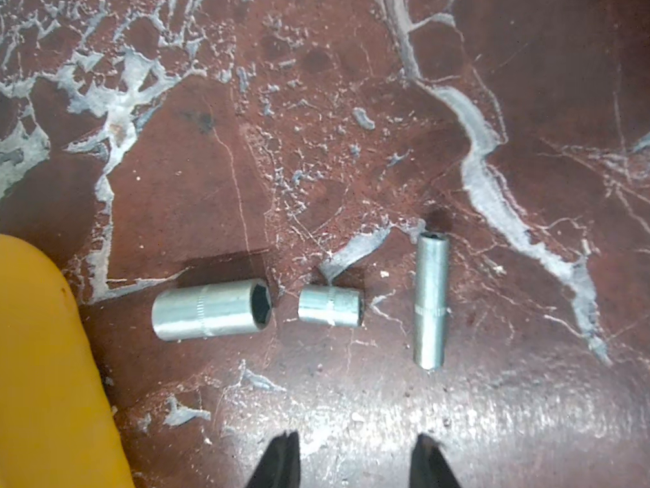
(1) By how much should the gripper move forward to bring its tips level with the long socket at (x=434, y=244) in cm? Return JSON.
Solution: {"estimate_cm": 7.5}
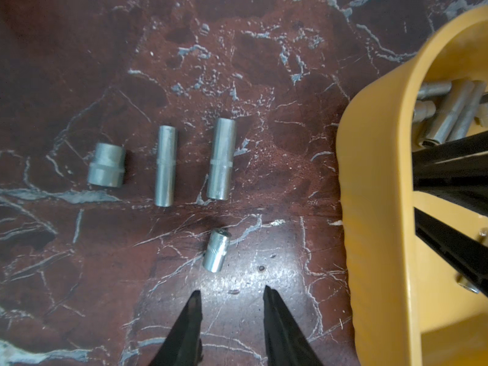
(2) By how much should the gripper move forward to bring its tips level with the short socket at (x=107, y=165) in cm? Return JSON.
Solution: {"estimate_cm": 4.7}
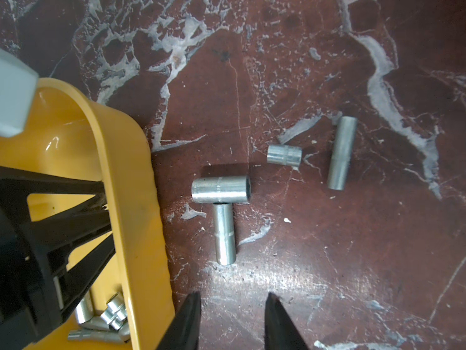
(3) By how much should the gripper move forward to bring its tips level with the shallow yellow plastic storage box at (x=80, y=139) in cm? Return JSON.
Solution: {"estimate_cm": 15.2}
